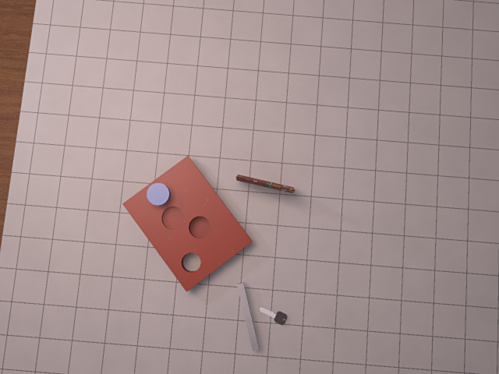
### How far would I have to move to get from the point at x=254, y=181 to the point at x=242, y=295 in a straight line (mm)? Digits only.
191

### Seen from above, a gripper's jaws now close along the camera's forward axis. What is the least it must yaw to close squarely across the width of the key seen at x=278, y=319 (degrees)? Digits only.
25

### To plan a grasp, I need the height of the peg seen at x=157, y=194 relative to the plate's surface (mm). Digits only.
13

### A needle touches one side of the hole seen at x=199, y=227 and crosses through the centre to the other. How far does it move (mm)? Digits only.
38

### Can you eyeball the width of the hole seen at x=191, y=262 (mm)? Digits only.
32

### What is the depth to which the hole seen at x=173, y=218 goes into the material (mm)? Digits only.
7

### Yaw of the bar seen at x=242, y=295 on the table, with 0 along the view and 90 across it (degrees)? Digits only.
16

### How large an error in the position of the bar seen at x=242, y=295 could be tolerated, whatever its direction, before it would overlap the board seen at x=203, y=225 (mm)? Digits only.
41

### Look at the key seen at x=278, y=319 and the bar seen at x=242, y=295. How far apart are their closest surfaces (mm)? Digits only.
16

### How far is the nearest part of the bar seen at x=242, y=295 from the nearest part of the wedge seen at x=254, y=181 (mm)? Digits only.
168

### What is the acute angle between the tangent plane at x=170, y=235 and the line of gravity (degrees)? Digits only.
90

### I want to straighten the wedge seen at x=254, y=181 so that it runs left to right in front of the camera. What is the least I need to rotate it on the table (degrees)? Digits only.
13

